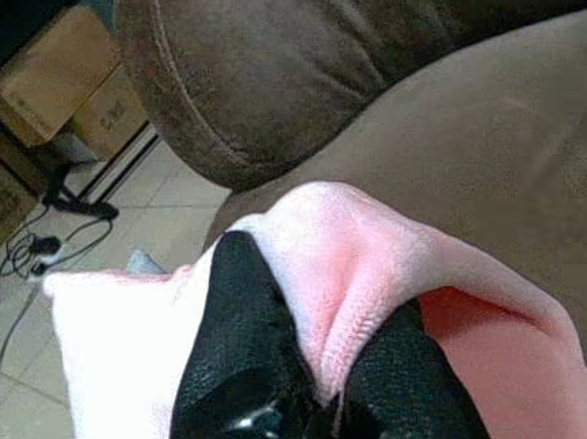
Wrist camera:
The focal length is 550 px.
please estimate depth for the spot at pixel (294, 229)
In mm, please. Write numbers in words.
seventy-nine millimetres
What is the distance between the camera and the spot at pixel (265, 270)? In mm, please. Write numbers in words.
seventy-three millimetres
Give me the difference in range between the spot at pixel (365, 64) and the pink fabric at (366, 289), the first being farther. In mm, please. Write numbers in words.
five hundred twenty-seven millimetres
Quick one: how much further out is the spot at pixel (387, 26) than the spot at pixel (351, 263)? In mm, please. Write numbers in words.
five hundred twelve millimetres
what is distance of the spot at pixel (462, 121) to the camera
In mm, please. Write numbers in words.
four hundred seventy-six millimetres
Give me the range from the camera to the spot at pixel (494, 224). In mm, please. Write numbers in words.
three hundred seventy-one millimetres
